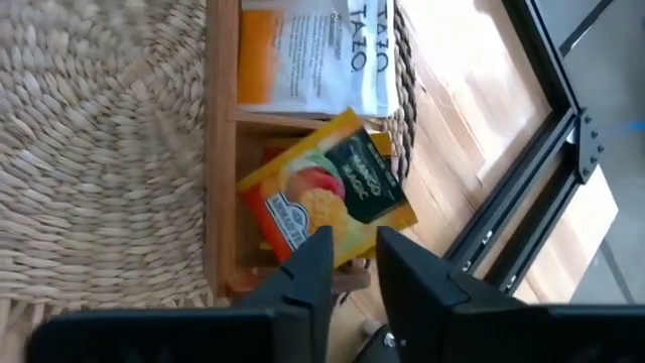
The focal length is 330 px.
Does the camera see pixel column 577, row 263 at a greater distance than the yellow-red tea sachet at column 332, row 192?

yep

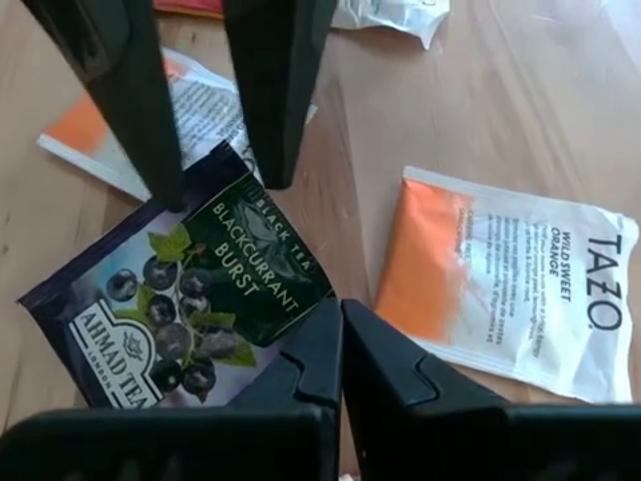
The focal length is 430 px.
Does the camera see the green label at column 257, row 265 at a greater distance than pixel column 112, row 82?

yep

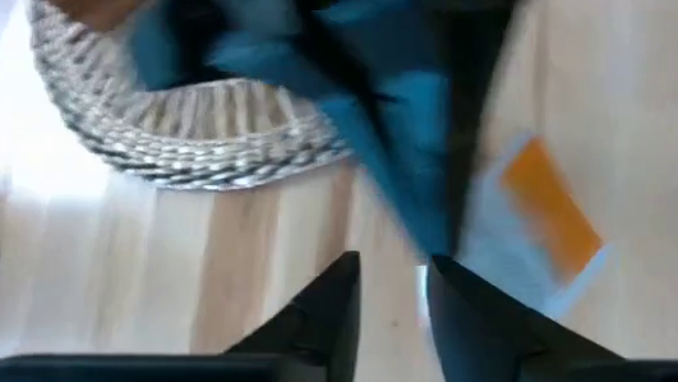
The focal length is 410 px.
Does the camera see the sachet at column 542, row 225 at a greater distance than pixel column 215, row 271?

nope

